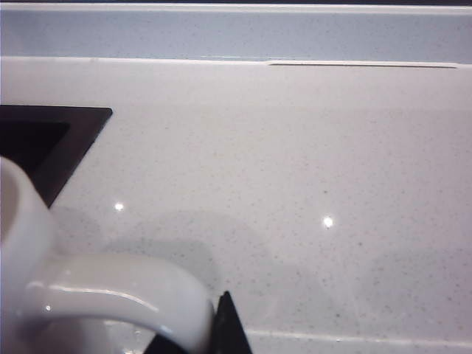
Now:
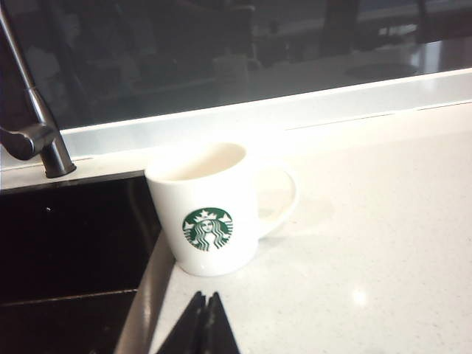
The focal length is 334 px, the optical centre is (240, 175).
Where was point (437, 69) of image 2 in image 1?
out of view
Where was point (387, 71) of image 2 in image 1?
out of view
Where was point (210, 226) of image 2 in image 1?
out of view
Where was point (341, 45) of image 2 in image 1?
out of view
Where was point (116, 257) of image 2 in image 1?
out of view
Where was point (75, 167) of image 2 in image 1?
out of view
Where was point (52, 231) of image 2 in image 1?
out of view
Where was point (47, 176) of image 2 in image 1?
out of view
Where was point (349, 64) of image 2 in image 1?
out of view
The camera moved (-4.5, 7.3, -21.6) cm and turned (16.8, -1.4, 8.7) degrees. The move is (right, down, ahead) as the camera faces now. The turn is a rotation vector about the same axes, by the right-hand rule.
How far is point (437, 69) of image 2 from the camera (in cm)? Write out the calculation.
Match in image 1: out of view, so can't triangulate
Estimated depth ≈ 57.4 cm
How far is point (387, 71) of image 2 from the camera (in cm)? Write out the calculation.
Match in image 1: out of view, so can't triangulate
Estimated depth ≈ 57.7 cm
